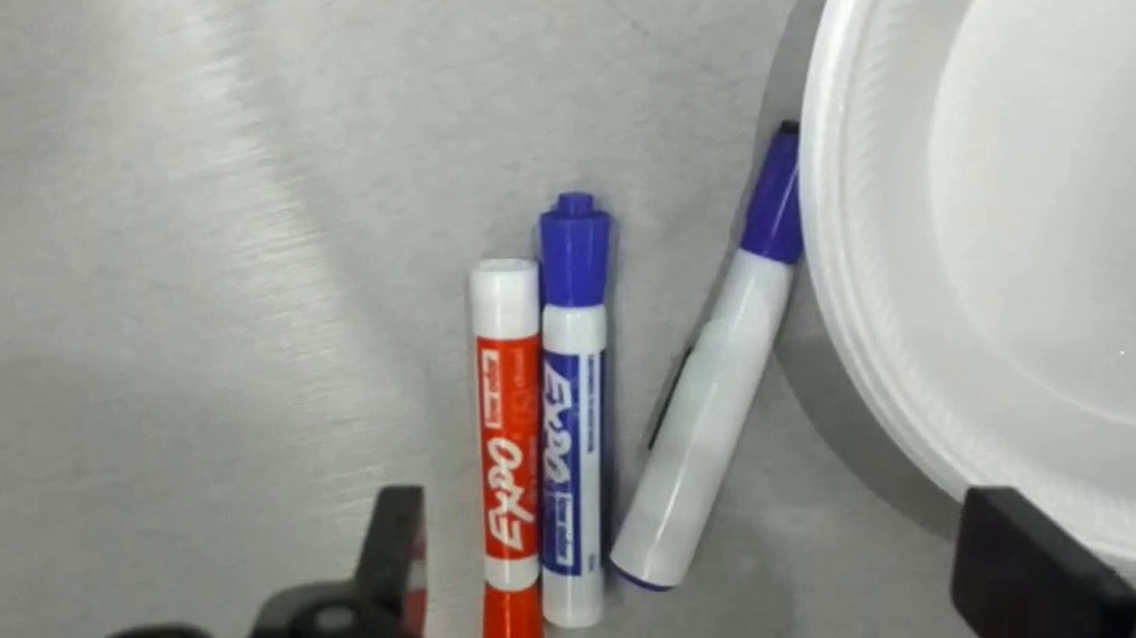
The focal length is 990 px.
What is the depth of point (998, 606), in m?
0.146
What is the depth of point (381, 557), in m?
0.133
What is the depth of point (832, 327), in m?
0.238
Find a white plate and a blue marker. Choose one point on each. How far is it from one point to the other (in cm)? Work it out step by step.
White plate: pixel (1080, 102), depth ≈ 24.1 cm
Blue marker: pixel (572, 226), depth ≈ 24.4 cm
Gap across the image ≈ 12.7 cm
Depth gap = 24.4 - 24.1 = 0.3 cm
Straight-line distance = √(gap across the image² + depth gap²) = √(12.7² + 0.3²) = 12.7 cm
